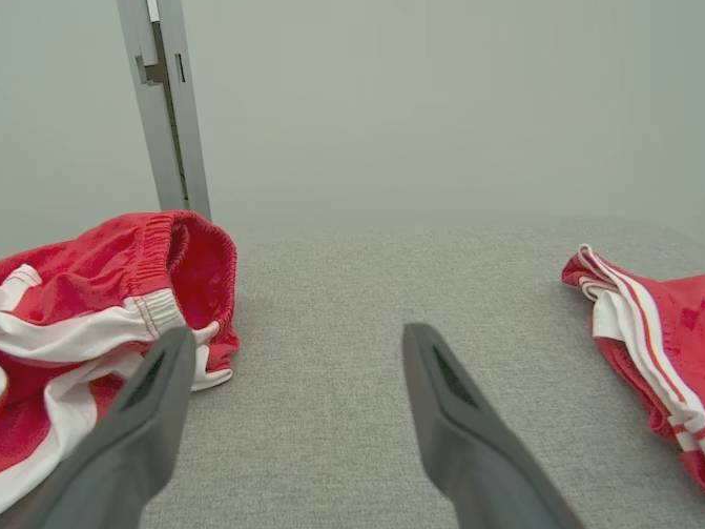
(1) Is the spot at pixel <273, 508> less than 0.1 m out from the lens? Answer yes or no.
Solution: no
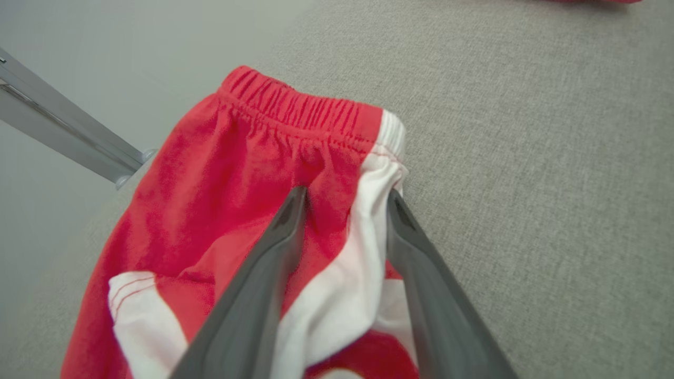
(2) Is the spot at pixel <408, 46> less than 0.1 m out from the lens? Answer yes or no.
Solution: no
